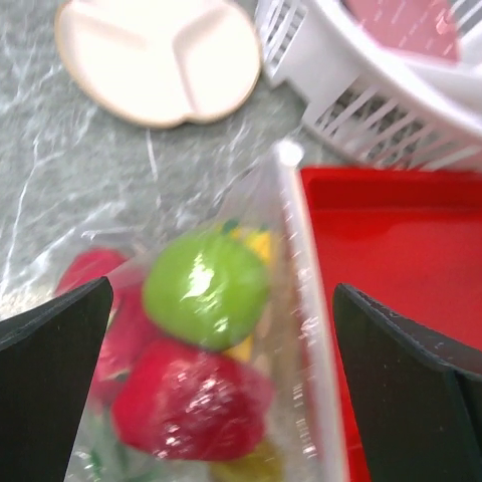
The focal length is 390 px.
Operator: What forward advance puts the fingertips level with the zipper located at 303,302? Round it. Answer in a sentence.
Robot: Along where the gripper points, the separation between its tips and the zipper located at 303,302 is 5 cm.
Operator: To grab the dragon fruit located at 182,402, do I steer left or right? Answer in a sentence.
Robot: To bring the tool in line with the dragon fruit located at 182,402, nudge it left.
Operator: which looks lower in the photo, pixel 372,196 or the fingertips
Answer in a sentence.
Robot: In the photo, the fingertips appear lower than pixel 372,196.
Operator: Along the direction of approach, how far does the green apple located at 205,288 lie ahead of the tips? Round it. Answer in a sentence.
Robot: The forward offset of the green apple located at 205,288 from the gripper's fingertips along the gripper's axis is 5 cm.
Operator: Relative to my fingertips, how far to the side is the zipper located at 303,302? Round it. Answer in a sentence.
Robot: I need to move sideways to line up with the zipper located at 303,302, and the move is 5 cm to the right.
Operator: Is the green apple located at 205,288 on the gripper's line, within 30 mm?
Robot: nope
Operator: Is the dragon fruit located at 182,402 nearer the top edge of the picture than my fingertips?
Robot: Nope.
